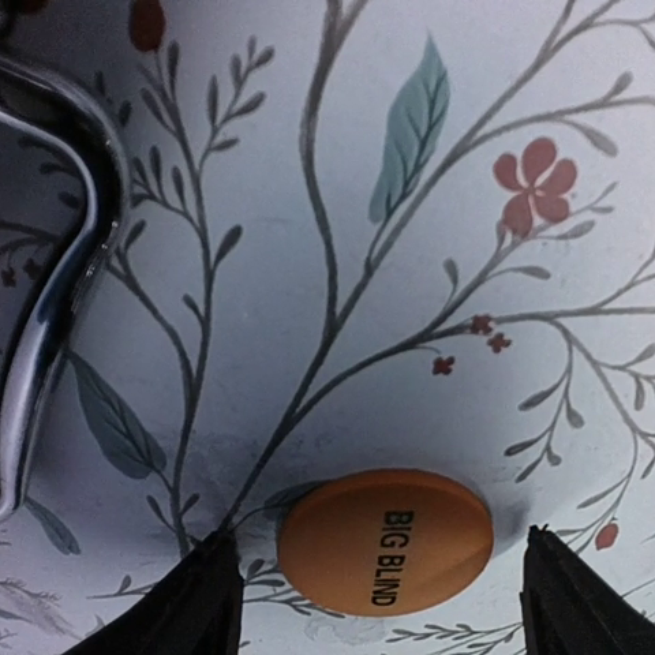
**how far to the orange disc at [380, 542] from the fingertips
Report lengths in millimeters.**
6

